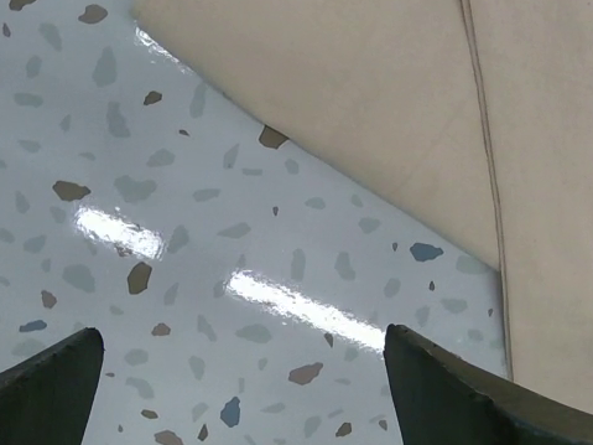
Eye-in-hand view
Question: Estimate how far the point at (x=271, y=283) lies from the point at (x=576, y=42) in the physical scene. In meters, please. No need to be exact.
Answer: 0.21 meters

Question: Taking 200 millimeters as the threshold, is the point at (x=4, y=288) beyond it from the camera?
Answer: yes

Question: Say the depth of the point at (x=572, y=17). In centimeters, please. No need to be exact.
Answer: 26 centimeters

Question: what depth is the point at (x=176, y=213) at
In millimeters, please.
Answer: 265 millimeters

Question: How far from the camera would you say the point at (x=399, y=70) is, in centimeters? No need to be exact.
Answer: 26 centimeters

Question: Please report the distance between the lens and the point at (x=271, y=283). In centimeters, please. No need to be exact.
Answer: 28 centimeters

